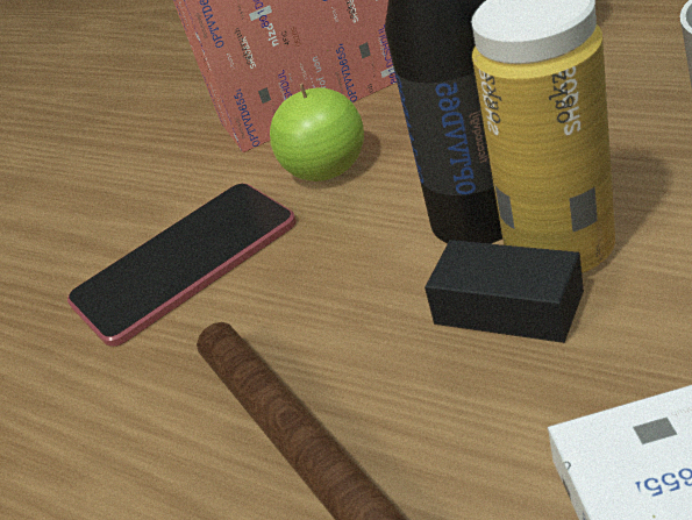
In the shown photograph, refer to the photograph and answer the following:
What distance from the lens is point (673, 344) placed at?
0.46 metres

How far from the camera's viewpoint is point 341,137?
61.3cm

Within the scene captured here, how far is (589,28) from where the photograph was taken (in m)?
0.43

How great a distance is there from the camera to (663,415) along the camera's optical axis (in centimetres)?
39.6

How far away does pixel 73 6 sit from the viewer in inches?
41.65

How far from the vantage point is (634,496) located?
0.37m

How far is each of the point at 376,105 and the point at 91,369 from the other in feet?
1.00

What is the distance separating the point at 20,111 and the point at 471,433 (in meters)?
0.61

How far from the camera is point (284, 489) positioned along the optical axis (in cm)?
44.8

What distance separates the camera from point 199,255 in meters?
0.60

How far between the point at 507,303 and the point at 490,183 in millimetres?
85

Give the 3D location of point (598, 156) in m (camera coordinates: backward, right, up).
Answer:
(-0.466, 0.129, 0.053)

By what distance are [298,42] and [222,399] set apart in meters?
0.30

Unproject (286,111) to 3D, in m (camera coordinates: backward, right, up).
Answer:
(-0.620, -0.041, 0.102)

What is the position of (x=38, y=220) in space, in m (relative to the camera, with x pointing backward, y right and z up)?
(-0.708, -0.242, 0.031)

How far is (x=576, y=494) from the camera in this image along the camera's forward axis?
0.38 meters
